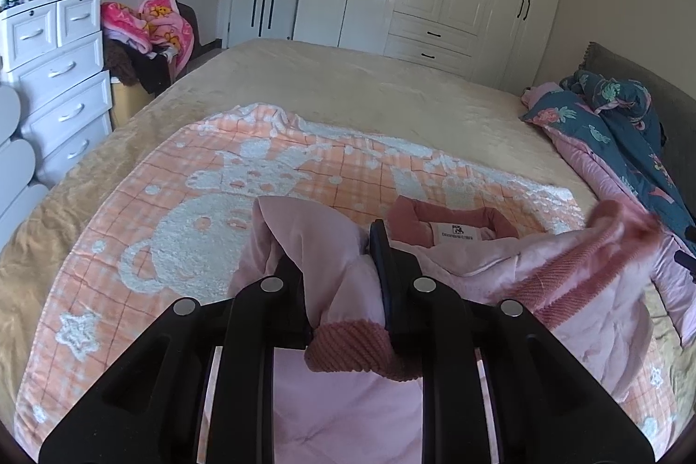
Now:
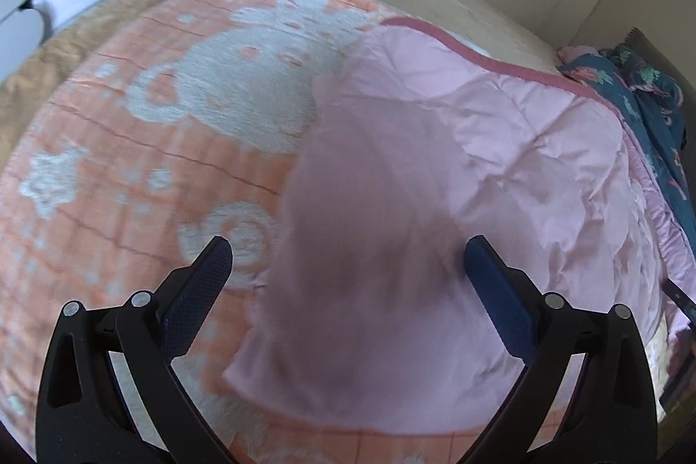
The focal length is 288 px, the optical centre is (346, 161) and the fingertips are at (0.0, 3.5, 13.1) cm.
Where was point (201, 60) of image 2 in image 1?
[168, 236]
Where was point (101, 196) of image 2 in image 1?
[117, 347]
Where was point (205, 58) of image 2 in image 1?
[170, 234]
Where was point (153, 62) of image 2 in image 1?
[133, 239]
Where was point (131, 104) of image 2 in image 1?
[124, 278]
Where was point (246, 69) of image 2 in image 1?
[202, 241]
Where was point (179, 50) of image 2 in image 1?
[150, 226]
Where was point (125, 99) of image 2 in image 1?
[118, 274]
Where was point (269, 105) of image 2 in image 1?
[223, 272]
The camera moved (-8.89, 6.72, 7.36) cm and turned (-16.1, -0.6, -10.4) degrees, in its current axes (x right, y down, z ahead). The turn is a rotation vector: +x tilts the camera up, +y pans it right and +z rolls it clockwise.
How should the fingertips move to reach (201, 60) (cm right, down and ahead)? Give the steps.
In image 1: (168, 236)
Lens distortion: too large to triangulate
Estimated depth: about 25.6 cm
Right of the camera: about -14.9 cm
Down from the camera: about -10.4 cm
From the fingertips = (right, down, depth) - fingertips = (-14.9, -10.4, 25.6) - (0.0, 3.5, 13.1) = (-14.9, -13.9, 12.5) cm
Would the fingertips close on that exact spot? no
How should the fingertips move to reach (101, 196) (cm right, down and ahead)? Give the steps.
In image 1: (117, 347)
Lens distortion: too large to triangulate
Estimated depth: about 14.6 cm
Right of the camera: about -17.2 cm
Down from the camera: about 2.4 cm
From the fingertips = (right, down, depth) - fingertips = (-17.2, 2.4, 14.6) - (0.0, 3.5, 13.1) = (-17.2, -1.1, 1.5) cm
Would the fingertips close on that exact spot? no
